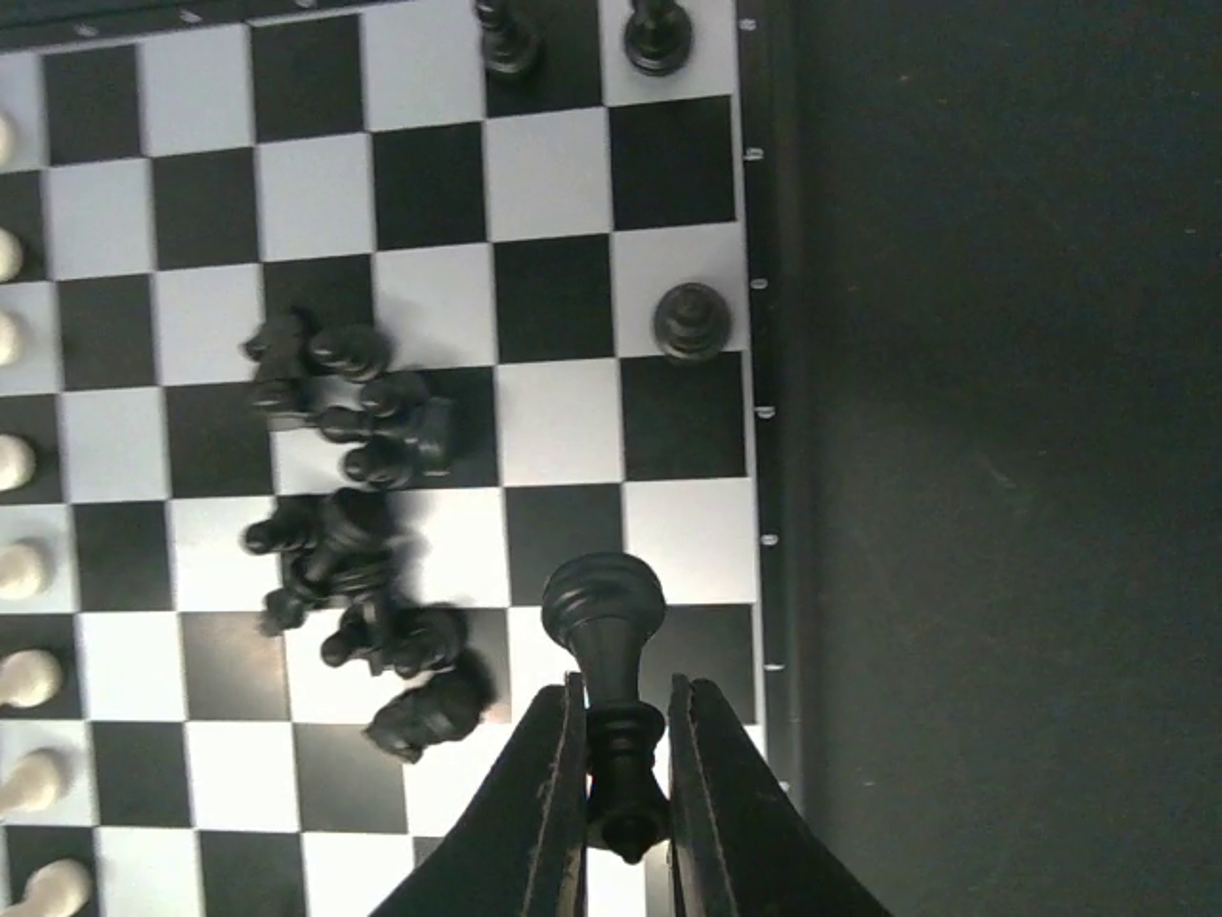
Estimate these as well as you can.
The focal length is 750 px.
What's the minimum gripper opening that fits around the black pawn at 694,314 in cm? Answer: 1.8 cm.
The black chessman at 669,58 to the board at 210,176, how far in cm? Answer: 12.6 cm.
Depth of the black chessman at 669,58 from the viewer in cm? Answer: 18.0 cm.
